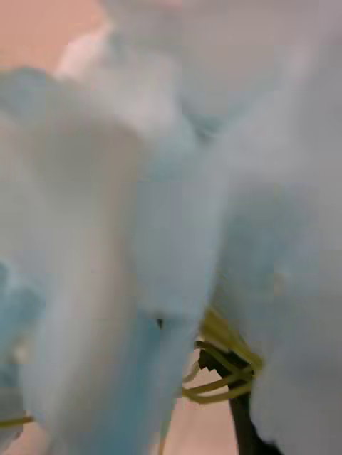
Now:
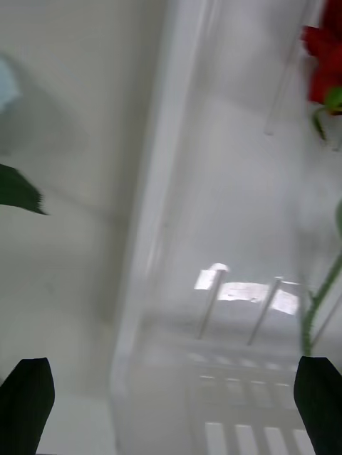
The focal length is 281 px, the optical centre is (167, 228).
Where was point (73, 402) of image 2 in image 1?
out of view
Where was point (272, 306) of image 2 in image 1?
out of view
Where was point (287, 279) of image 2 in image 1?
out of view
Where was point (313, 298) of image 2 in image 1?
out of view
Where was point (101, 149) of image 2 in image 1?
out of view
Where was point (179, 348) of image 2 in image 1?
out of view
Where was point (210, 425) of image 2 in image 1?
out of view
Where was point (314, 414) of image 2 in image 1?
on the gripper
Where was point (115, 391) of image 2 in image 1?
out of view
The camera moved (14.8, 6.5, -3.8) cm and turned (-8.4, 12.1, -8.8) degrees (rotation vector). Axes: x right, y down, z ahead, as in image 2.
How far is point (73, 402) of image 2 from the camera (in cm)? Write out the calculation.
Same point in image 1: out of view, so can't triangulate
Depth ≈ 29.0 cm
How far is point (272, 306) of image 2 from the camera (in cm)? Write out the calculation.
Same point in image 1: out of view, so can't triangulate
Depth ≈ 23.4 cm
